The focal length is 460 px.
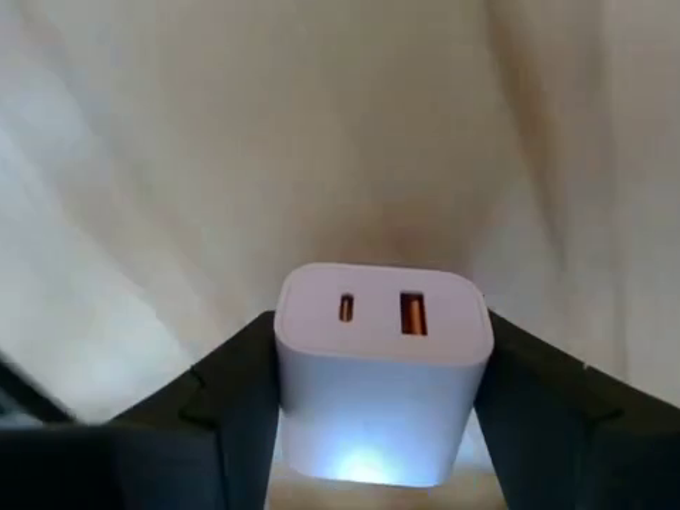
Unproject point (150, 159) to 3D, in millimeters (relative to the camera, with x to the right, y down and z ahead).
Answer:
(-43, -22, 103)

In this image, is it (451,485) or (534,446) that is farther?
(451,485)

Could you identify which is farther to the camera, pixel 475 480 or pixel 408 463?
pixel 475 480

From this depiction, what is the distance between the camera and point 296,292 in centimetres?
9.1

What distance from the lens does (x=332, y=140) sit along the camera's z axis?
0.316 feet

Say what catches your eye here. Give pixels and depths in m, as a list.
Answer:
- white charger [383, 371]: 0.082 m

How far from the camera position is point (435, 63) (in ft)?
0.278

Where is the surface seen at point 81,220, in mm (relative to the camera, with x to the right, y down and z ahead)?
(-66, -9, 116)

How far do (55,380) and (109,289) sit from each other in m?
0.058

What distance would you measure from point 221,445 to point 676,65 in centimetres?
9.8

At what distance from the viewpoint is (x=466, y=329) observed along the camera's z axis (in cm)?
8.5

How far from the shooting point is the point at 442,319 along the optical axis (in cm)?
8.7

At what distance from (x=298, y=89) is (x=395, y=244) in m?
0.042

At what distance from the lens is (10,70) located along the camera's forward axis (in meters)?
0.093

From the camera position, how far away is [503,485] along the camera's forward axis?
0.085m

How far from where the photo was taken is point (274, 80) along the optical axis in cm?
8.9

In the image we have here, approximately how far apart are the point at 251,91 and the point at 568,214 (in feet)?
0.239

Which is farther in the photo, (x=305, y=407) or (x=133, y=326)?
(x=133, y=326)
